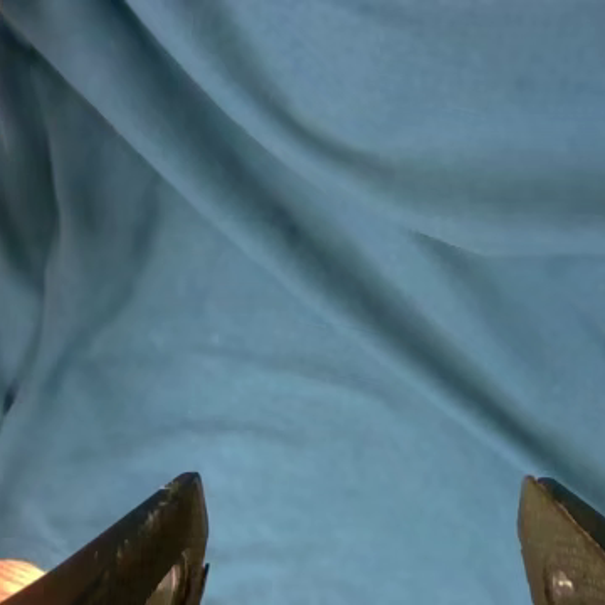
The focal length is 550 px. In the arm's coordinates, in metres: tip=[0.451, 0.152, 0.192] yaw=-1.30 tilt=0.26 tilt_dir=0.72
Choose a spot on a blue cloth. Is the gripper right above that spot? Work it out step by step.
Blue cloth: pixel (400, 252)
Going straight down, the gripper lands at: (420, 296)
Offset right in the image ≈ -0.011 m
Offset up in the image ≈ 0.023 m
Image right, in the arm's axes = (cos(yaw), sin(yaw)) = (cos(-1.30), sin(-1.30)) = (0.267, -0.964)
Image up, in the arm's axes = (-sin(yaw), cos(yaw)) = (0.964, 0.267)
Move = offset right * image right + offset up * image up = -0.011 * (0.267, -0.964) + 0.023 * (0.964, 0.267) = (0.019, 0.017) m
New position = tip + move = (0.451, 0.152) + (0.019, 0.017) = (0.470, 0.169) m
Length of the move = sqrt(0.019^2 + 0.017^2) = 0.025 m
Lined up (within 0.02 m)? 0.025 >= 0.02, so no
